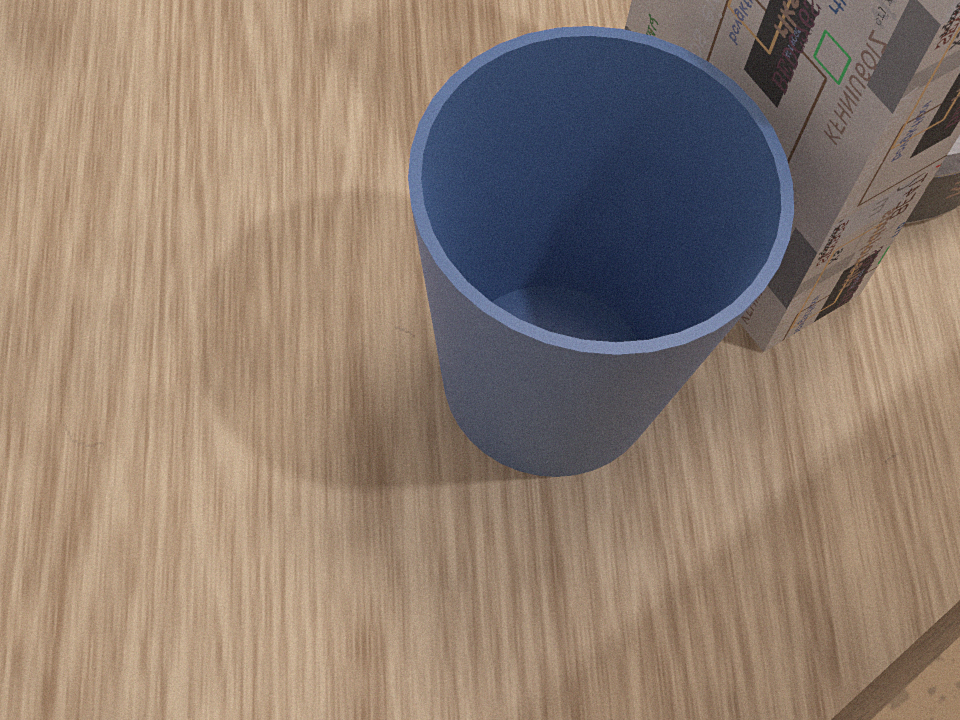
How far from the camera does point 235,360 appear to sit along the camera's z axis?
433mm

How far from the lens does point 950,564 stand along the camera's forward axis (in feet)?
1.382

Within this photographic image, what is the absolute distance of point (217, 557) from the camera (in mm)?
406

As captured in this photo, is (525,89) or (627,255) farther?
(627,255)

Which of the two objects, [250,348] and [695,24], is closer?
[695,24]

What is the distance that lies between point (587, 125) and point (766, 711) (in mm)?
162

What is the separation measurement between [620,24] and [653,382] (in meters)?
0.188

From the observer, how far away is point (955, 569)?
1.380 feet

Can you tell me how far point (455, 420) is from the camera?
1.409 feet

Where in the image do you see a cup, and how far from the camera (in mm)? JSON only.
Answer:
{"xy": [588, 236], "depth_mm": 426}

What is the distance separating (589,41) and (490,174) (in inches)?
1.85

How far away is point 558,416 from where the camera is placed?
37.0 cm

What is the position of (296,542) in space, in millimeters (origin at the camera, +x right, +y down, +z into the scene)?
(-50, 50, 410)

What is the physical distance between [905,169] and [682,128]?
58 millimetres

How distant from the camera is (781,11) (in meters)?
0.356

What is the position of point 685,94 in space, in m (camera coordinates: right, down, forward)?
(0.051, -0.066, 0.370)

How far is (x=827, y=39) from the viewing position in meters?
0.346

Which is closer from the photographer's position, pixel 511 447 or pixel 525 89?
pixel 525 89
